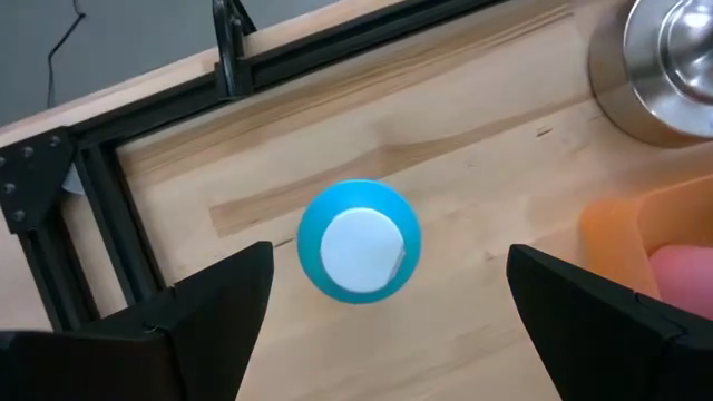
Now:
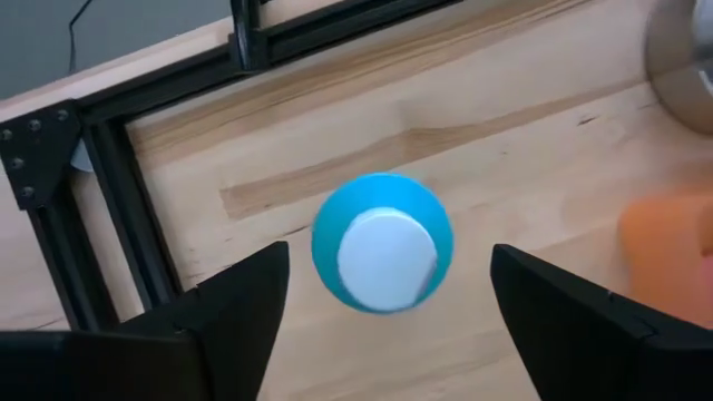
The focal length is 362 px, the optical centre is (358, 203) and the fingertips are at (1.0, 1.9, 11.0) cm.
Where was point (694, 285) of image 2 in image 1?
[644, 277]
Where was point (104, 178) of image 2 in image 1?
[95, 200]
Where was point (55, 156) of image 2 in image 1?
[47, 180]
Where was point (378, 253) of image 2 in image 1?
[356, 244]
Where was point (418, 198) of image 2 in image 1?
[389, 199]
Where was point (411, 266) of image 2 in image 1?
[383, 254]
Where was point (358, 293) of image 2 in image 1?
[337, 277]
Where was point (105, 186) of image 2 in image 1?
[96, 208]
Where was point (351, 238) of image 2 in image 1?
[332, 233]
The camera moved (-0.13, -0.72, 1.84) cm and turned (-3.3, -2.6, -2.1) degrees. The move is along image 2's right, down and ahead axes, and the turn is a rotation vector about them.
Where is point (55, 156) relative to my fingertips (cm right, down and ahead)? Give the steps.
In image 1: (47, 180)
Lens distortion: small
Without the rotation = (47, 180) rotated by (3.3, 2.6, 2.1) degrees = (74, 149)
Parallax in x = 74 − 55 = 19 px
Pixels from centre = 74 − 358 = -284 px
Depth = (focal length × move right − pixels from centre × move ahead) ÷ parallax = (362 × (-0.13) − (-284) × 1.84) ÷ 19 = (-47.06 − (-522.56)) ÷ 19 = 475.5 ÷ 19 = 25.0 cm
Right of the camera ≈ -21.2 cm
Down from the camera ≈ -3.3 cm
Offset = (right, down, depth) − fingertips = (-21.2, -3.3, 25.0) − (1.0, 1.9, 11.0) = (-22.2, -5.2, 14.0) cm
If I closed now, would that point be between the fingertips? no
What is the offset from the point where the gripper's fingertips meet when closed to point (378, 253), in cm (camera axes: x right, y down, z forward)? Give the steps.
In image 1: (356, 244)
Lens distortion: small
Without the rotation = (356, 244) rotated by (3.3, 2.6, 2.1) degrees = (371, 223)
Parallax in y = 223 − 253 = -30 px
Pixels from centre = 223 − 203 = 20 px
Depth = (focal length × move down − pixels from centre × move ahead) ÷ parallax = (362 × (-0.72) − 20 × 1.84) ÷ (-30) = (-260.64 − 36.8) ÷ (-30) = -297.44 ÷ (-30) = 9.9 cm
Right of the camera = (x − centre x) × depth ÷ focal length = (378 − 358) × 9.9 ÷ 362 = 0.5 cm
Down from the camera = (y − centre y) × depth ÷ focal length = (253 − 203) × 9.9 ÷ 362 = 1.4 cm
Offset = (right, down, depth) − fingertips = (0.5, 1.4, 9.9) − (1.0, 1.9, 11.0) = (-0.5, -0.5, -1.1) cm
If I closed now, would that point be between the fingertips? yes
